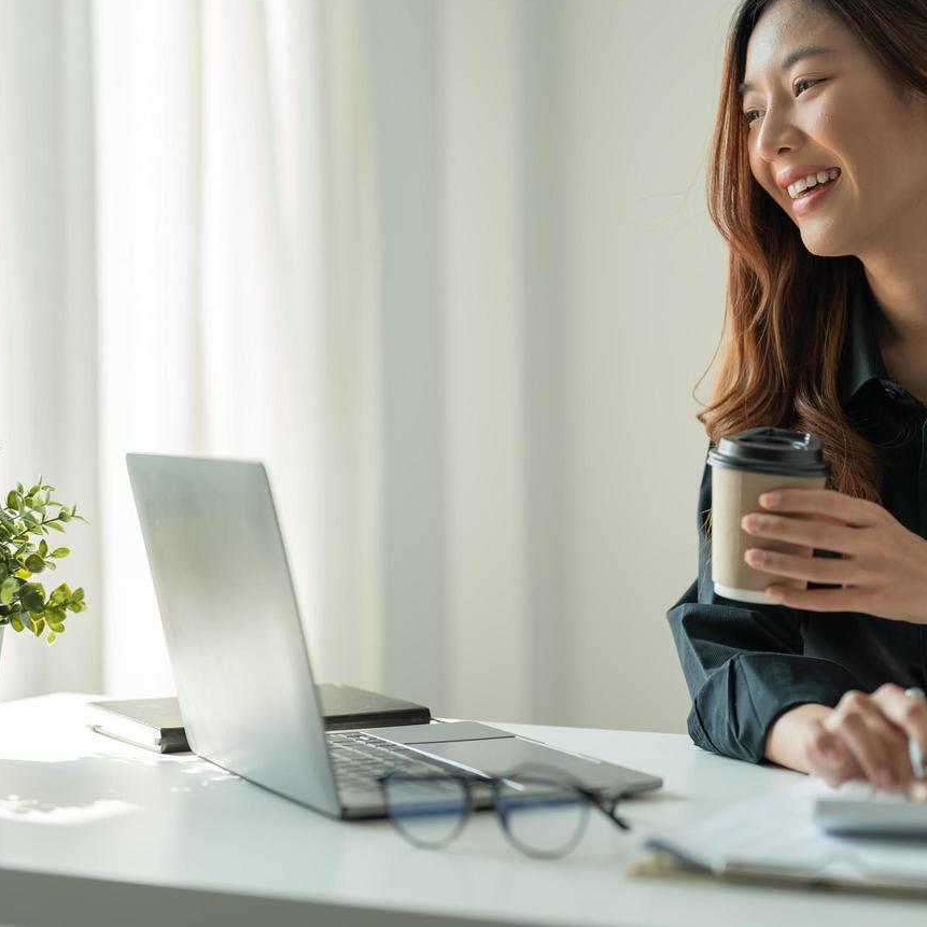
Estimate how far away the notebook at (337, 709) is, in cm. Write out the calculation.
Edge pixels: (93, 731), (421, 705)
Actual span ~ 28.7 cm
Apparent span = sqrt((421 - 93)**2 + (731 - 705)**2) = 329 px
Focal length ~ 1490 px
Depth = focal length * actual span / apparent span = 1490 * 28.7 / 329 = 130.0 cm
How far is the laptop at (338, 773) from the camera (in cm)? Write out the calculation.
Edge pixels: (175, 457), (610, 798)
Actual span ~ 39.2 cm
Apparent span = sqrt((610 - 175)**2 + (798 - 457)**2) = 553 px
Depth = focal length * actual span / apparent span = 1490 * 39.2 / 553 = 105.6 cm
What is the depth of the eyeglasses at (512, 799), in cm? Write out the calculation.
Edge pixels: (385, 814), (618, 814)
Actual span ~ 14.9 cm
Apparent span = 618 - 385 = 233 px
Depth = focal length * actual span / apparent span = 1490 * 14.9 / 233 = 95.3 cm
